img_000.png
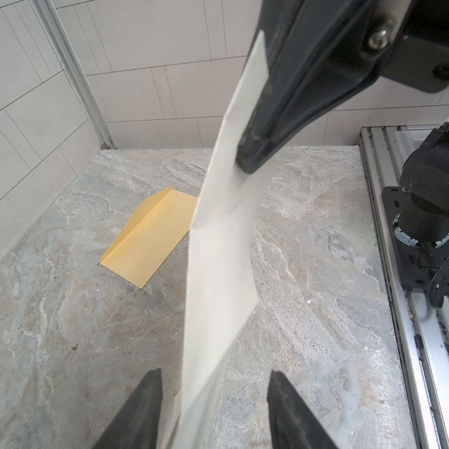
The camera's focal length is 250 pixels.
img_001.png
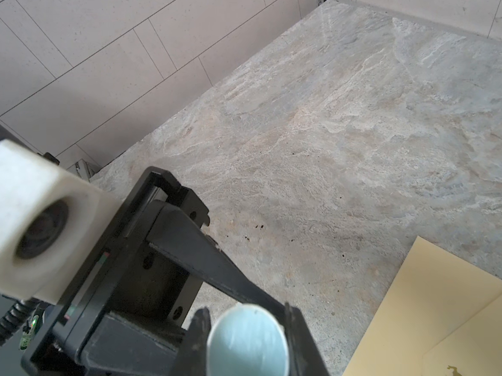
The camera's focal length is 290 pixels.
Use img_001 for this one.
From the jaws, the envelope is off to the right as seen in the photo.
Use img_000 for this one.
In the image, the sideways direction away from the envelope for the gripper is right.
